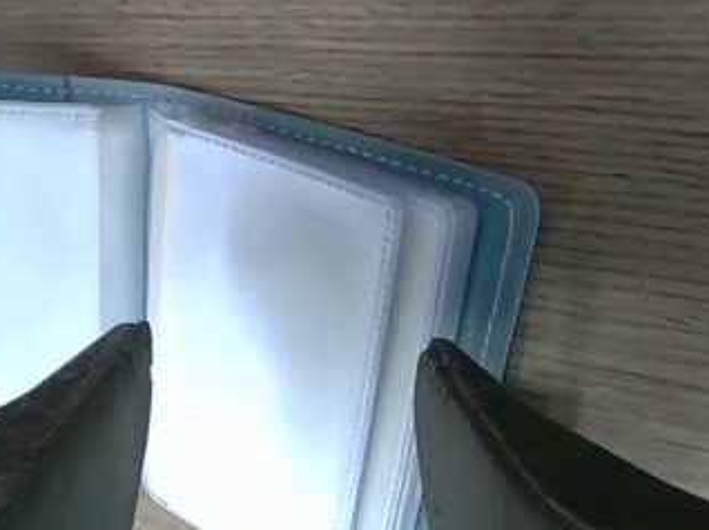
Query: Estimate depth: the point at (x=228, y=79). Use a full sentence.
Result: From the viewpoint of this photo, the point at (x=228, y=79) is 170 mm away.
Query: Tell me if the point at (x=293, y=386) is beyond 200 mm from the camera.
Result: no
Query: I'm trying to tell which is farther from the camera, the point at (x=355, y=132) or the point at (x=656, y=174). Use a full sentence.
Result: Of the point at (x=355, y=132) and the point at (x=656, y=174), the more remote from the camera is the point at (x=355, y=132).
Query: Between the point at (x=355, y=132) and the point at (x=438, y=219), how far is it? Use a full sentence.
Result: Measured point to point, the point at (x=438, y=219) and the point at (x=355, y=132) are 28 mm apart.
Query: I need to know: is the point at (x=192, y=92) over 380 mm from the camera?
Result: no
Query: Distance of the point at (x=197, y=352) from camera < 300 mm?
Result: yes
Query: Distance, the point at (x=228, y=79) to the point at (x=293, y=386)? Use a full sentence.
Result: The Euclidean distance from the point at (x=228, y=79) to the point at (x=293, y=386) measures 61 mm.
Query: Compute the depth of the point at (x=438, y=219) in camera coordinates. Use a full sentence.
Result: In this image, the depth of the point at (x=438, y=219) is roughly 143 mm.
